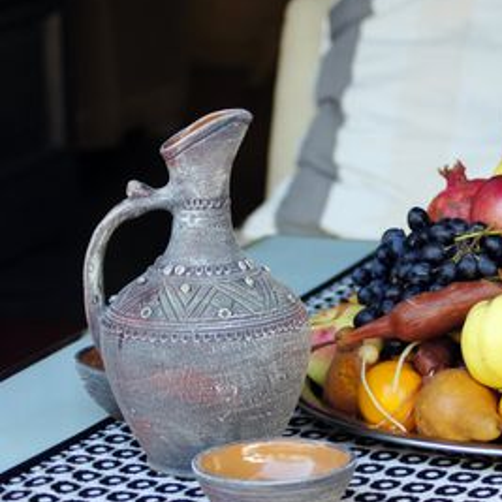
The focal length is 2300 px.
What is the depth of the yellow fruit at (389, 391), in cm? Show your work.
Opposite edges: (392, 359), (392, 431)
Actual size ≈ 5.7 cm
Size in the image = 431 - 359 = 72 px
Depth = focal length × actual size / size in the image = 2300 × 5.7 / 72 = 182.1 cm
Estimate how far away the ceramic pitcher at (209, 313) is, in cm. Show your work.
Opposite edges: (179, 131), (266, 438)
Actual size ≈ 23.9 cm
Size in the image = √((266 - 179)² + (438 - 131)²) = 319 px
Depth = focal length × actual size / size in the image = 2300 × 23.9 / 319 = 172.3 cm
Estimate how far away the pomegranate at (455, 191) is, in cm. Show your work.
Opposite edges: (459, 160), (435, 220)
Actual size ≈ 5.6 cm
Size in the image = √((459 - 435)² + (220 - 160)²) = 65 px
Depth = focal length × actual size / size in the image = 2300 × 5.6 / 65 = 198.2 cm
